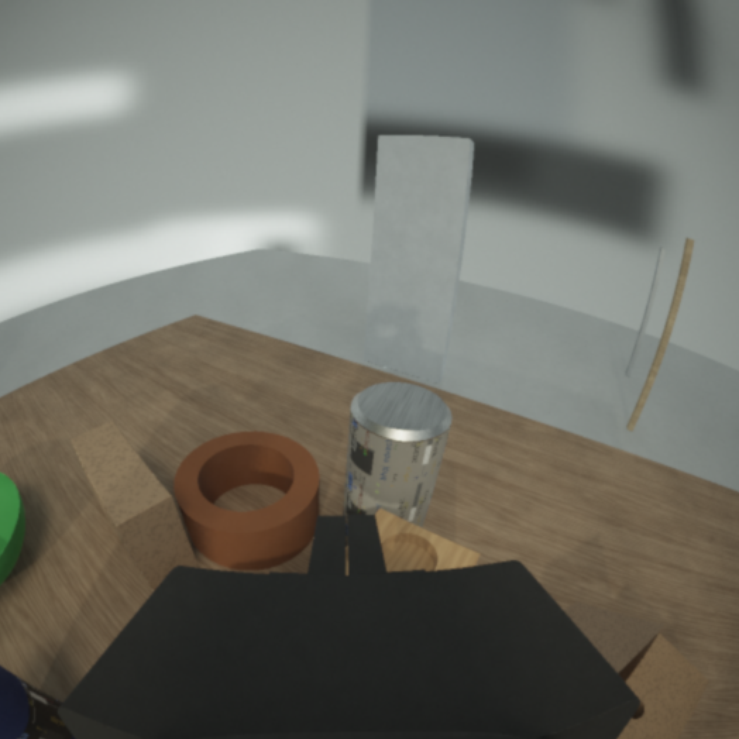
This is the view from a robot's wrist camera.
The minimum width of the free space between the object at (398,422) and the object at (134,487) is 12 cm.
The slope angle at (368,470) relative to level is 90 deg.
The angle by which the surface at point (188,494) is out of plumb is 90 deg.
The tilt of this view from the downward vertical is 63 deg.
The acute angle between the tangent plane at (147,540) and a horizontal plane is 90 deg.
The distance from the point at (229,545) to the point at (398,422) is 14 cm.
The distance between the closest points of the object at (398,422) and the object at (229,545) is 2 cm.
